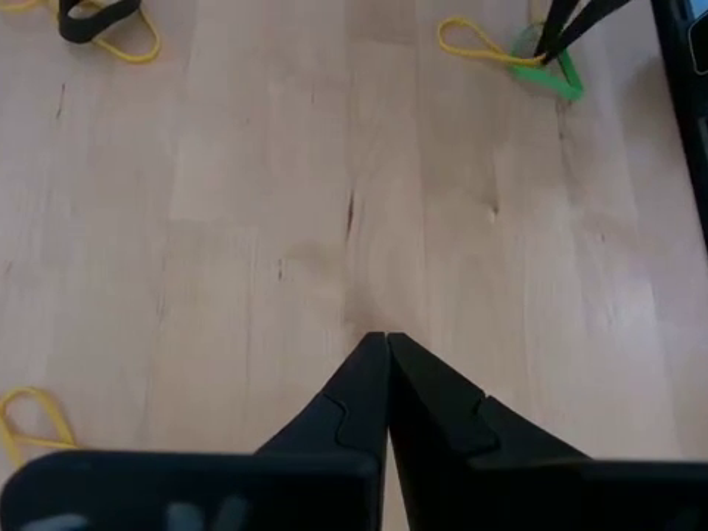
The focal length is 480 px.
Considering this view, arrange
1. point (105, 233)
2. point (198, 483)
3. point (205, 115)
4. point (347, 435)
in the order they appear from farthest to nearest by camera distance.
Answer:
point (205, 115)
point (105, 233)
point (347, 435)
point (198, 483)

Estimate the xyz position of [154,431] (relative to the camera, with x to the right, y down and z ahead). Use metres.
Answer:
(-0.093, 0.077, 0.214)

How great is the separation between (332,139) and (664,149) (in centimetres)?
22.7

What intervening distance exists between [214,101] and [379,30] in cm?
12.1

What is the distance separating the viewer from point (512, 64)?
0.326m

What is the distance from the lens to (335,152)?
0.915 ft

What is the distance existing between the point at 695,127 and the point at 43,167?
0.411 metres

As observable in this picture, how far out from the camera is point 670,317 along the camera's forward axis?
29.1 centimetres

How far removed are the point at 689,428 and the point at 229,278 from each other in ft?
0.867

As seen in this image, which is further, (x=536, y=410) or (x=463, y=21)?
(x=463, y=21)

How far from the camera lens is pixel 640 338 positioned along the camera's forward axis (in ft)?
0.927

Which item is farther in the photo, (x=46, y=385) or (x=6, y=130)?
(x=6, y=130)

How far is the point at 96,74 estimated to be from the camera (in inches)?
10.38

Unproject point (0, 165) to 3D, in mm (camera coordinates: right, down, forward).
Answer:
(-184, -52, 236)

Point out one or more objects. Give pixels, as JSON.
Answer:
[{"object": "yellow band", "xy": [0, 424]}]

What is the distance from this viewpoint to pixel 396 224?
27.2 centimetres

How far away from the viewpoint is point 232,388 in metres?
0.227

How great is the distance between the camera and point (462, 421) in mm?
66
